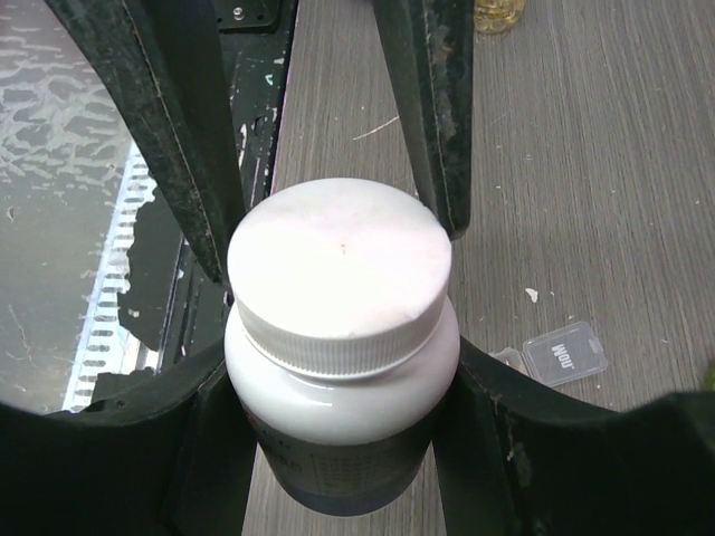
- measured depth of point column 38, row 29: 439 mm
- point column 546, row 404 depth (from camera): 72 mm
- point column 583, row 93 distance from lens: 335 mm
